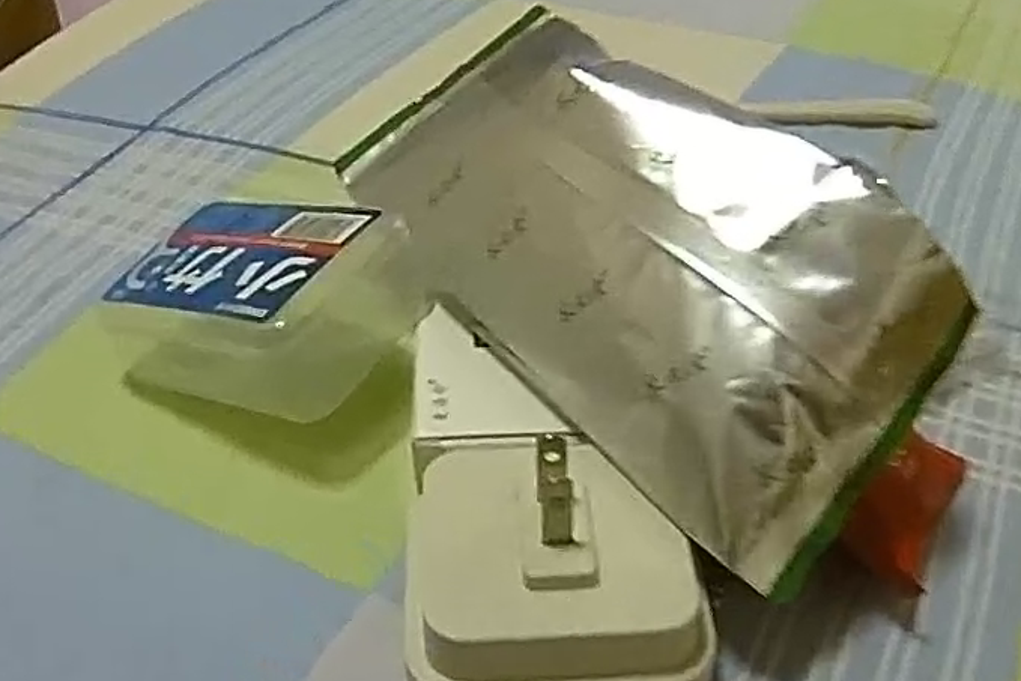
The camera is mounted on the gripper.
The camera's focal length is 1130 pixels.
How wide is the silver foil bag at (x=721, y=293) where the fingers would close on it in centimeters? -> 8.3 cm
Depth to the silver foil bag at (x=721, y=293), please. (Unit: centimeters) -> 23.0 cm
